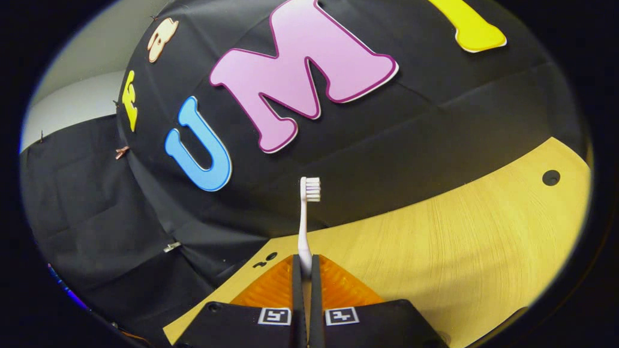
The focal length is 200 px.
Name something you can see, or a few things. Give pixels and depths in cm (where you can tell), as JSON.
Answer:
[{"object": "table", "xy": [453, 239], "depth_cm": 24.7}, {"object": "toothbrush", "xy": [303, 239]}]

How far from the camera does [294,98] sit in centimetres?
36.2

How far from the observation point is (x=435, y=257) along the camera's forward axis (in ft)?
0.799

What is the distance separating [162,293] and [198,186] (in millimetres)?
767

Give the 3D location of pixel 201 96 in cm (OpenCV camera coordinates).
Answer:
(-28.5, -23.6, 41.9)

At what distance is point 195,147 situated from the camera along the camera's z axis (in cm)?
52.6

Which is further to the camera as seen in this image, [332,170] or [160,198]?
[160,198]

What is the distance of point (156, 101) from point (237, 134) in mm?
392

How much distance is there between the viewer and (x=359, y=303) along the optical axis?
0.072m

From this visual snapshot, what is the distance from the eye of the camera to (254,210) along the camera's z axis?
611 millimetres

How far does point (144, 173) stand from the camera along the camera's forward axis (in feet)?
2.380

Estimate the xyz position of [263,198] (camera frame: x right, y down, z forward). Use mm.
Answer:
(-138, 83, 563)

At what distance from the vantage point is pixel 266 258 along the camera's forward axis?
24.61 inches

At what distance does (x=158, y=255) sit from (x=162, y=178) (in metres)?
0.475

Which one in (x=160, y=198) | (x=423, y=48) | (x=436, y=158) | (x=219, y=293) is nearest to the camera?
(x=423, y=48)

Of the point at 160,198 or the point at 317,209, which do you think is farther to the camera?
the point at 160,198

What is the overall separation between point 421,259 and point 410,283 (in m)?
0.056

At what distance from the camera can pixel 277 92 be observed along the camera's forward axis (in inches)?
14.31
